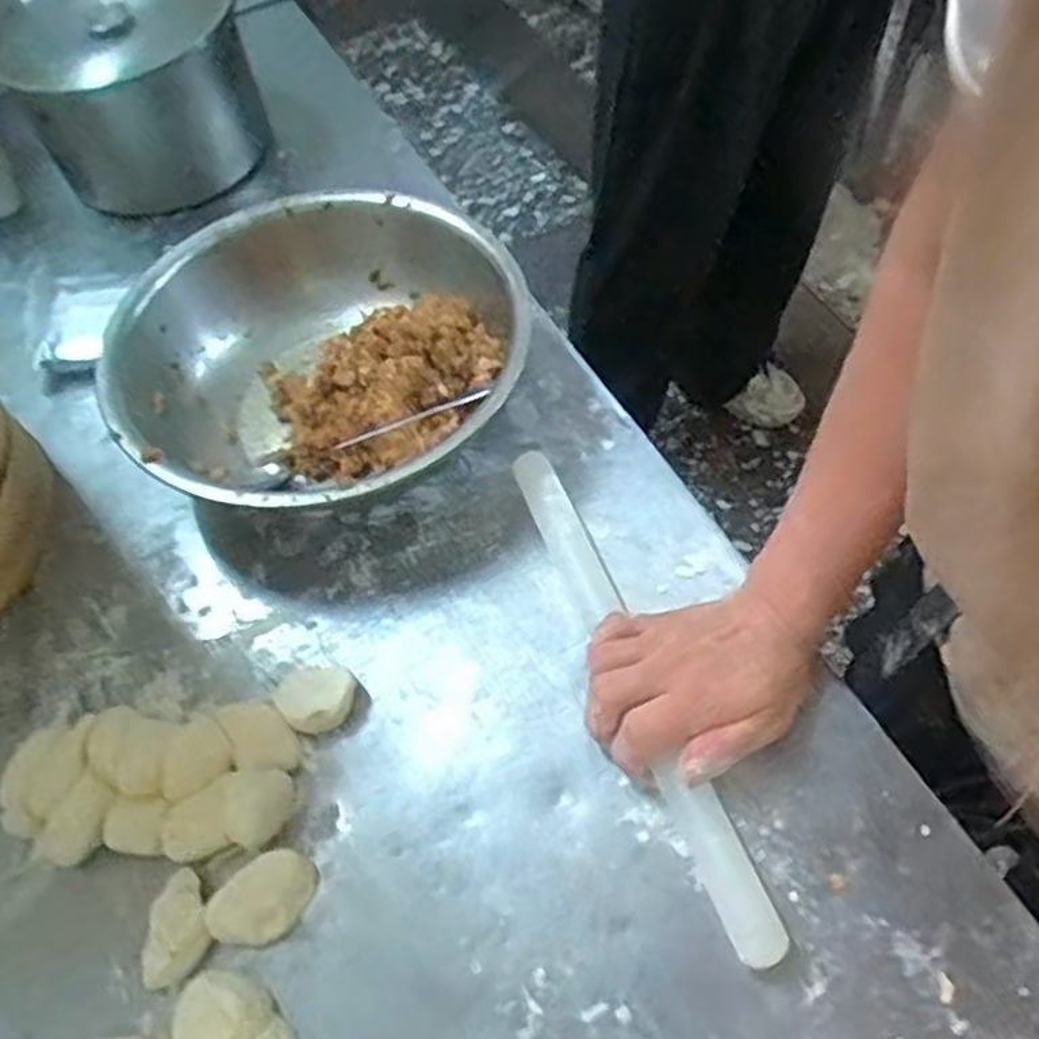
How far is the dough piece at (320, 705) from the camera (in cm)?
50.5
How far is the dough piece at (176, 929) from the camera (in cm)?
43.1
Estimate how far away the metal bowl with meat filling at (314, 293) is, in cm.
59.3
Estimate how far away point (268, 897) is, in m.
0.431
